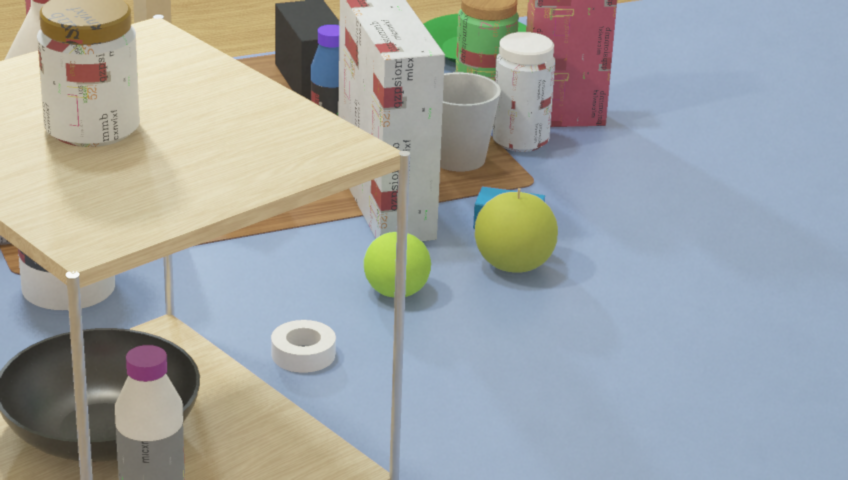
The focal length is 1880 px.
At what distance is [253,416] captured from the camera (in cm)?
159.9

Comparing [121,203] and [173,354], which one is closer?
[121,203]

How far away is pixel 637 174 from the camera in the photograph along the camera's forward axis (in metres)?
2.038

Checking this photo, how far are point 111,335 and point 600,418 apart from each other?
1.411ft

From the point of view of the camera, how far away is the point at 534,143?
206.3 centimetres

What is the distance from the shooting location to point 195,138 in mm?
1396

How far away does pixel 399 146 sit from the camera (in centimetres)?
182.8

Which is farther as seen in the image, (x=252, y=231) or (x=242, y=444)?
(x=252, y=231)

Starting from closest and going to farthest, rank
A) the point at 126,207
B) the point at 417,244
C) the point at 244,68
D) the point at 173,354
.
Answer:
1. the point at 126,207
2. the point at 244,68
3. the point at 173,354
4. the point at 417,244

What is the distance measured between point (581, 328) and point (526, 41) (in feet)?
1.335

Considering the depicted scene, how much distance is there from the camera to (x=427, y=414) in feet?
5.352

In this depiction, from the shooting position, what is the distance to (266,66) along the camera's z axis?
224.5 centimetres

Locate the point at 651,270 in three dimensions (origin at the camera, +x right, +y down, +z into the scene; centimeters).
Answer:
(22.5, 3.0, 186.0)

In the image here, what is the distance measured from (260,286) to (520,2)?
2741 mm

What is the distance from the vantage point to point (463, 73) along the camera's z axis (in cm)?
204.3

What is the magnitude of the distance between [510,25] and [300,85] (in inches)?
10.03

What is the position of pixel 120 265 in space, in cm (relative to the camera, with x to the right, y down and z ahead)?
(-20.1, 1.7, 124.4)
